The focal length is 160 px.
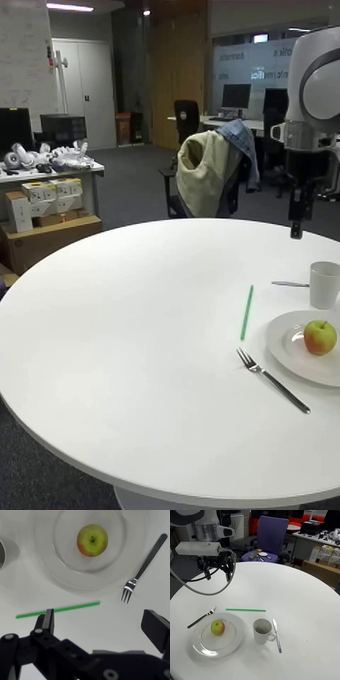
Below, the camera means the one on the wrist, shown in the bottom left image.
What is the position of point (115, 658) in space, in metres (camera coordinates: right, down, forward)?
(0.015, 0.033, 0.086)

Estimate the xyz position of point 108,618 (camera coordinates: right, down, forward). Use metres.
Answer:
(0.065, 0.067, 0.476)

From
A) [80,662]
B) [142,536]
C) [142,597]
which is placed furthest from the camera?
[142,597]

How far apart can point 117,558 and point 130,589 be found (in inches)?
3.64

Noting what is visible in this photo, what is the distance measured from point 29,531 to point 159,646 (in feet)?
1.25

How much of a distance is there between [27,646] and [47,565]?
1.039ft

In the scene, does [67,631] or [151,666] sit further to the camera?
[67,631]

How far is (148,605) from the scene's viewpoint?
1.532 ft

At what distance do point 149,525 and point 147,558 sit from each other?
0.08 metres

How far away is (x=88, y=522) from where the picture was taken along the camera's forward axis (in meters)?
0.39

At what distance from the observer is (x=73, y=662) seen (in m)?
0.08

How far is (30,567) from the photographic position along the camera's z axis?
423 mm

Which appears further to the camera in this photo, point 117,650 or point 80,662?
point 117,650

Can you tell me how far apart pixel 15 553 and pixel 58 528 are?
0.398 feet

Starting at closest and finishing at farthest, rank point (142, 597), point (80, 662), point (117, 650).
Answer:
point (80, 662) < point (142, 597) < point (117, 650)

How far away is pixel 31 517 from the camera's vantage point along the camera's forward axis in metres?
0.39

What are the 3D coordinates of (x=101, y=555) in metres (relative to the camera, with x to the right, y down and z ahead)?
(0.040, -0.098, 0.411)

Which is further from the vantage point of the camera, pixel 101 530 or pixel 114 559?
pixel 114 559

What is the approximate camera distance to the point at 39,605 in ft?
1.50

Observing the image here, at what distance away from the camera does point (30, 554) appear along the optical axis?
41.2cm

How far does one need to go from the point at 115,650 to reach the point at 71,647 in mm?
454

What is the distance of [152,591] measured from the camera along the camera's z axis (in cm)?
45.5

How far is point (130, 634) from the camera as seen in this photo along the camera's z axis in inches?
19.45
